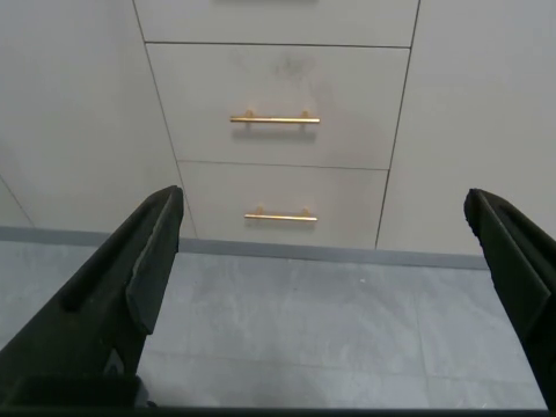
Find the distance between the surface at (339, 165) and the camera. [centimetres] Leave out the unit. 68.6
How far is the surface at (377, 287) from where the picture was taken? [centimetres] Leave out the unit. 86.8
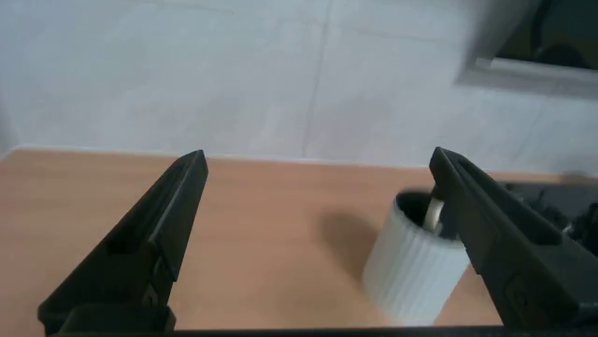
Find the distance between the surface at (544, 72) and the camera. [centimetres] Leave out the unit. 81.7
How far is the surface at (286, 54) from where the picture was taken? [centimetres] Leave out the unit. 79.4
